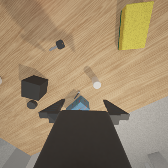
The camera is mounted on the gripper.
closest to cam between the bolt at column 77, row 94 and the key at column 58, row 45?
Looks like the key.

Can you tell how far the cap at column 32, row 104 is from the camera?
It's roughly 12.0 in from the lens.

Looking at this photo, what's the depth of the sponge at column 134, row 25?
7.5 in from the camera.

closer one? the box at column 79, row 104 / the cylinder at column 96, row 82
That would be the cylinder.

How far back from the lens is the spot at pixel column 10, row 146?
I'd say 65.1 in.

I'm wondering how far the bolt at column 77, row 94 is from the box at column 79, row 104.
About 1.8 in.

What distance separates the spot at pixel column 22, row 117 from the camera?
14.0 in from the camera.

